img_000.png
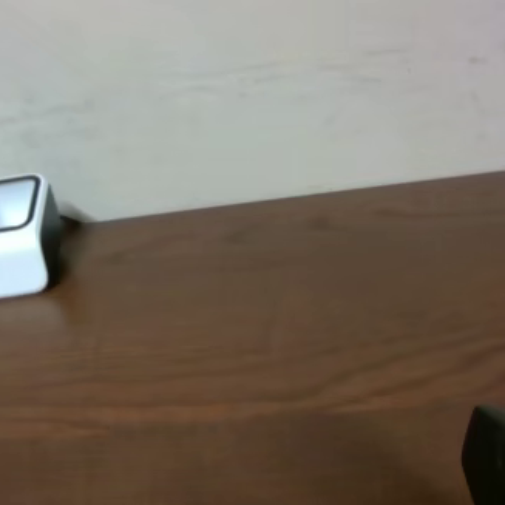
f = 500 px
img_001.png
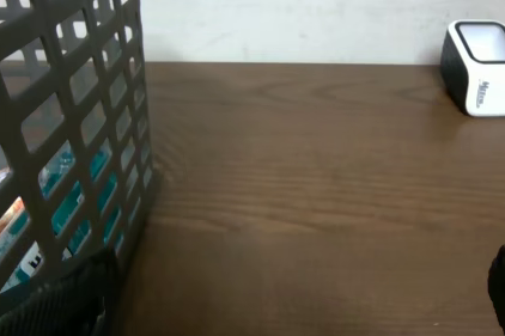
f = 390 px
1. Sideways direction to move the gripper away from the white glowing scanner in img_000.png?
right
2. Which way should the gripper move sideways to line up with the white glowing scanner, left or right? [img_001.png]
right
